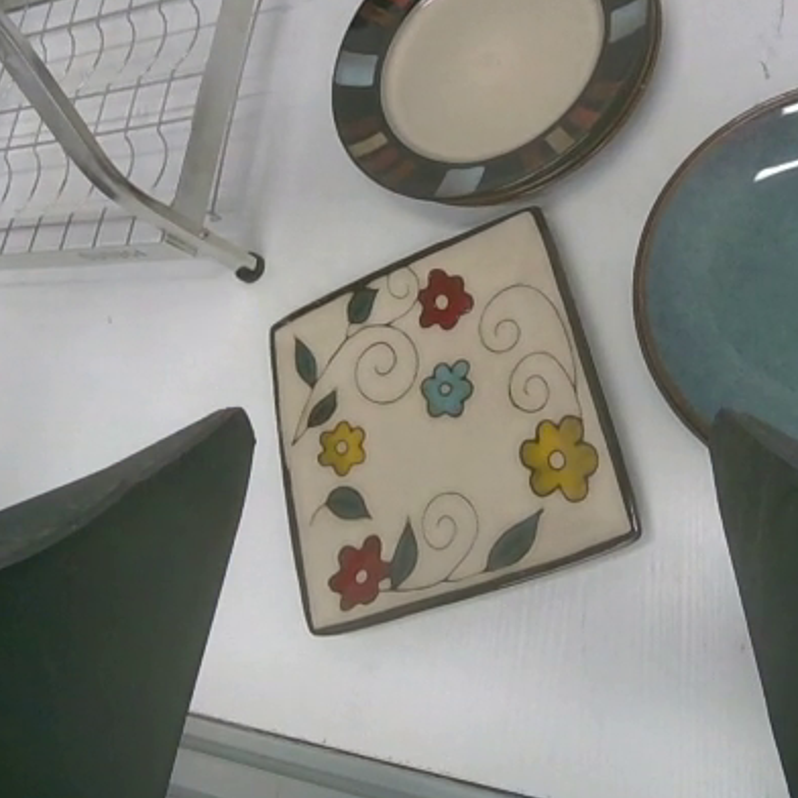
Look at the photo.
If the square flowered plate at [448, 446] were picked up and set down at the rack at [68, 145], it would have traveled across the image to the left.
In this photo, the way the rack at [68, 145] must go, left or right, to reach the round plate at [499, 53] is right.
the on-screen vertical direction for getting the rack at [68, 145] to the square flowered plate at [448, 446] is down
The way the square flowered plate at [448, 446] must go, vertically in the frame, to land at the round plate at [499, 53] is up.
